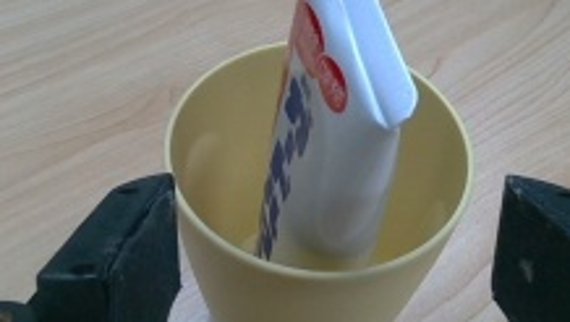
The cup near (317, 263) is at a depth of 139 mm.
Measured from the camera, the closer of the point at (545, 270) and the tube near (330, 106) is the point at (545, 270).
Between the point at (545, 145) and the point at (247, 189), the lens is nearest to the point at (247, 189).
From where the picture was taken, the point at (367, 163) is about 102 mm away.
Straight-line distance, the tube near (330, 106) to the cup near (317, 263): 49 mm.
